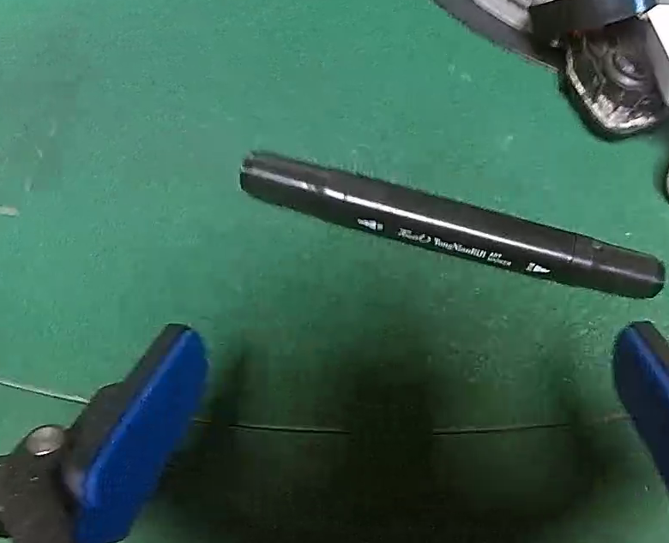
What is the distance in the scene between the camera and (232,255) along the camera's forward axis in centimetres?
16.4

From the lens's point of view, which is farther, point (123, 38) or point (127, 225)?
point (123, 38)

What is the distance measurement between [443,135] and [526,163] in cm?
3.2

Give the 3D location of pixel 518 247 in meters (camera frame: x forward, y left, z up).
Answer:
(0.154, -0.056, 0.007)

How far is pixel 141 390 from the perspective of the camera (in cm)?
9.3

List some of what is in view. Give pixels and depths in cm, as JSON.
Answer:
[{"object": "black marker", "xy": [451, 235], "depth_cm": 15.8}, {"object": "green felt table", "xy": [133, 43], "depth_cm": 20.7}]

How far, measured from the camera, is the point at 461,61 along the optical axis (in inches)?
8.09

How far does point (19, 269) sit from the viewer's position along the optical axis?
6.24 inches

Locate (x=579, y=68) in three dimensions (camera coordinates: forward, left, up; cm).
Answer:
(18.4, -9.7, 8.0)

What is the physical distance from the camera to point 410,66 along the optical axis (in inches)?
7.97

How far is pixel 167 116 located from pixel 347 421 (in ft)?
0.418

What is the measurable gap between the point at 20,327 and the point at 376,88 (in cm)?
15.7

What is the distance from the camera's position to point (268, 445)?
0.139 meters

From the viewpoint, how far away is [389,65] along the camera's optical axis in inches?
7.99

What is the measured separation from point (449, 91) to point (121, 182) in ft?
0.426

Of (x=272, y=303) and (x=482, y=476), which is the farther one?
(x=272, y=303)

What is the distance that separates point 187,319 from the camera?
154 millimetres

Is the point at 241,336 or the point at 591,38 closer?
the point at 241,336
